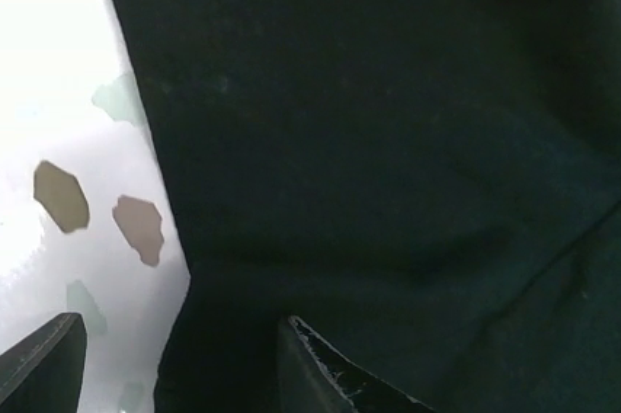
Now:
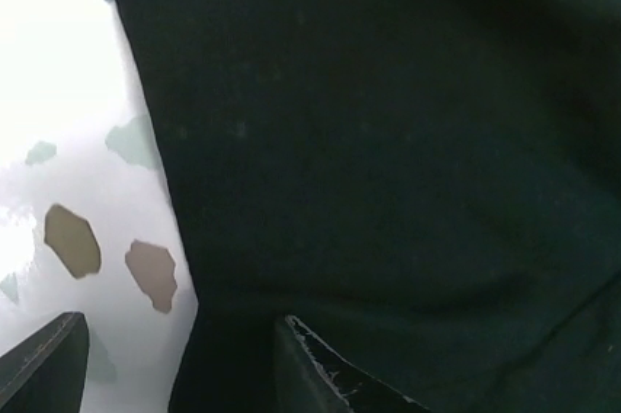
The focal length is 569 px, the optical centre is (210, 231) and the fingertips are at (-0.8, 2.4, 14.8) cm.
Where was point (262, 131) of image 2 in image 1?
[244, 86]
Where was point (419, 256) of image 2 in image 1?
[402, 211]
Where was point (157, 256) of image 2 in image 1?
[144, 210]
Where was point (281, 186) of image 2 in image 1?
[265, 142]
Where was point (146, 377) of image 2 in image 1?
[135, 329]
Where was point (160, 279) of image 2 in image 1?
[147, 233]
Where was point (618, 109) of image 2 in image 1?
[594, 58]
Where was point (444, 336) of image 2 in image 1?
[428, 290]
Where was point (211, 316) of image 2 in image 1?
[203, 287]
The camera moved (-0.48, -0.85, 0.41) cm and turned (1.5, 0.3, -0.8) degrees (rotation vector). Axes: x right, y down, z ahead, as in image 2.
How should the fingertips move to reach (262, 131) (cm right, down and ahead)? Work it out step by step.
In image 1: (244, 86)
Lens distortion: small
Without the rotation = (244, 86) rotated by (-1.5, -0.3, 0.8) degrees = (243, 102)
Shift in y = 102 − 131 = -29 px
Pixels from centre = 102 − 231 = -129 px
Depth = (focal length × move down − pixels from centre × move ahead) / shift = (569 × (-0.85) − (-129) × 0.41) / (-29) = (-483.65 − (-52.89)) / (-29) = -430.76 / (-29) = 14.9 cm
Right of the camera = (x − centre x) × depth / focal length = (262 − 210) × 14.9 / 569 = 1.4 cm
Down from the camera = (y − centre y) × depth / focal length = (131 − 231) × 14.9 / 569 = -2.6 cm
Offset = (right, down, depth) − fingertips = (1.4, -2.6, 14.9) − (-0.8, 2.4, 14.8) = (2.2, -5.0, 0.1) cm
Between the fingers? no
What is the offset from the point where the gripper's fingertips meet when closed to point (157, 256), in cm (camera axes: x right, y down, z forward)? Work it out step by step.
In image 1: (144, 210)
Lens distortion: small
Without the rotation = (144, 210) rotated by (-1.5, -0.3, 0.8) degrees = (141, 224)
Shift in y = 224 − 256 = -32 px
Pixels from centre = 224 − 231 = -7 px
Depth = (focal length × move down − pixels from centre × move ahead) / shift = (569 × (-0.85) − (-7) × 0.41) / (-32) = (-483.65 − (-2.87)) / (-32) = -480.78 / (-32) = 15.0 cm
Right of the camera = (x − centre x) × depth / focal length = (157 − 210) × 15.0 / 569 = -1.4 cm
Down from the camera = (y − centre y) × depth / focal length = (256 − 231) × 15.0 / 569 = 0.7 cm
Offset = (right, down, depth) − fingertips = (-1.4, 0.7, 15.0) − (-0.8, 2.4, 14.8) = (-0.6, -1.7, 0.2) cm
Between the fingers? maybe
